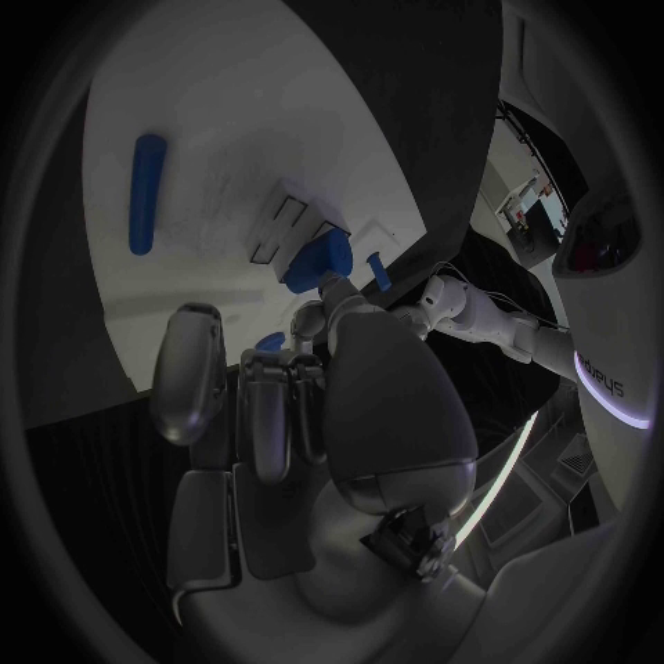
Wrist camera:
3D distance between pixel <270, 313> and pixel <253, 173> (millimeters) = 174
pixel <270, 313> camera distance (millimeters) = 250
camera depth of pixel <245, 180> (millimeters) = 88
